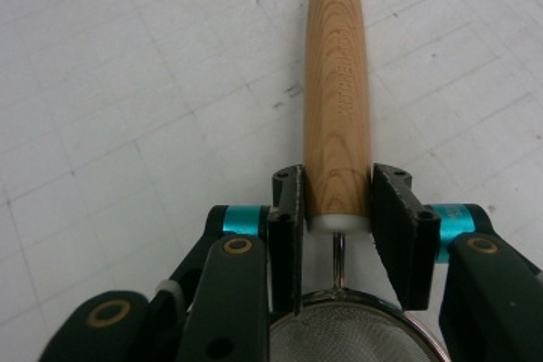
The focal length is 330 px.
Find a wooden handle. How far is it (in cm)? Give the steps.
Position in the image: (337, 101)
Opposite edges: (305, 116), (367, 116)
Size in pixels = 367 - 305 = 62 px
Actual size ≈ 1.8 cm
Depth = focal length * actual size / size in pixels = 330 * 1.8 / 62 = 9.6 cm
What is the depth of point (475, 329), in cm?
5.7
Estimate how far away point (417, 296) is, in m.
0.071
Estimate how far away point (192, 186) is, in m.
0.120
